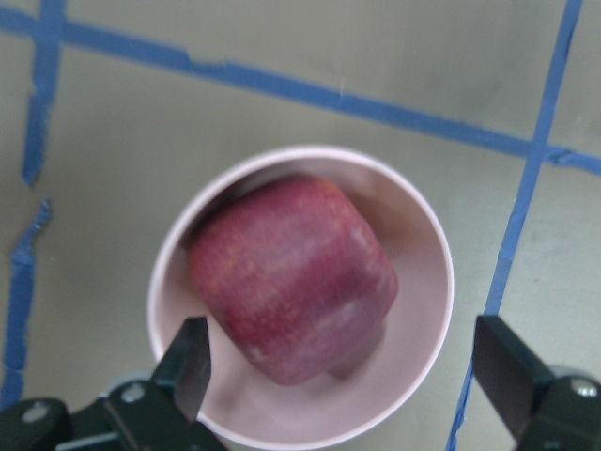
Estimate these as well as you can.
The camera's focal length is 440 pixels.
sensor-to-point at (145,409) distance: 9.4 cm
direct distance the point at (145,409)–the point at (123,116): 13.8 cm
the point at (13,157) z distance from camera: 18.4 cm
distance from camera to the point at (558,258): 26.0 cm
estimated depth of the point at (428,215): 17.3 cm
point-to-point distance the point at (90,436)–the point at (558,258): 25.7 cm
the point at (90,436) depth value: 9.4 cm
